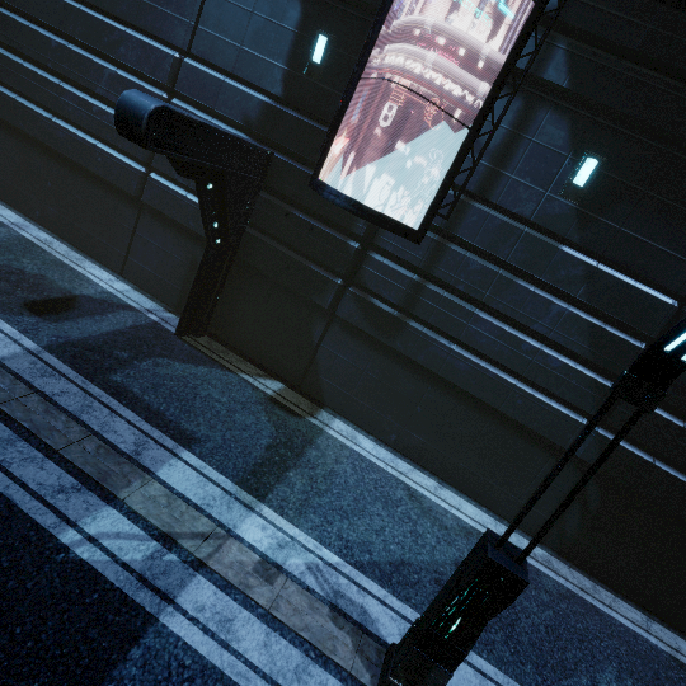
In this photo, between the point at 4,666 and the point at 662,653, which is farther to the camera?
the point at 662,653

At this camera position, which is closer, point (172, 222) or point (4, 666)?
point (4, 666)

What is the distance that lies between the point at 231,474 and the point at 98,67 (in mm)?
10484

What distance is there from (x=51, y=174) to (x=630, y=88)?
14187 millimetres

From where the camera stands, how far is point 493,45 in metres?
7.19

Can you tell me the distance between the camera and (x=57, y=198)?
11776mm

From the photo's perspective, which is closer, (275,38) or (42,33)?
(275,38)

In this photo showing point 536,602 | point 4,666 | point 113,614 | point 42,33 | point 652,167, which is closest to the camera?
point 4,666

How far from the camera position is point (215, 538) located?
607 centimetres

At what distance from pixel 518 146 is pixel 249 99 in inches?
235

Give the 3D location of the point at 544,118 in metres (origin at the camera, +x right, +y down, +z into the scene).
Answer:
(3.87, -4.31, 7.37)

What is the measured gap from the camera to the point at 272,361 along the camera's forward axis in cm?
1062

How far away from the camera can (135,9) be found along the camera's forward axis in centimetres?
967

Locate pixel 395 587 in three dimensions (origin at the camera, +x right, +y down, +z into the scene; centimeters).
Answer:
(86, 387, 667)

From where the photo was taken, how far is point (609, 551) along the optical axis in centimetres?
886

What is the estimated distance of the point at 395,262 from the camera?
29.4 ft

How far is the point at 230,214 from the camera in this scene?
350 inches

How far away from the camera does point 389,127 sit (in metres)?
8.35

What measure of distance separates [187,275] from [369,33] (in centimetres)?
709

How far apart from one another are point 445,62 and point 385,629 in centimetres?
992

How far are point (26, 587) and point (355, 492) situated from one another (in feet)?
16.6

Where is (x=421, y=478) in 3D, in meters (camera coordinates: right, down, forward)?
(1.83, 3.12, 9.55)

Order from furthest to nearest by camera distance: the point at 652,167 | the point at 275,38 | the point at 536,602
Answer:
1. the point at 275,38
2. the point at 536,602
3. the point at 652,167
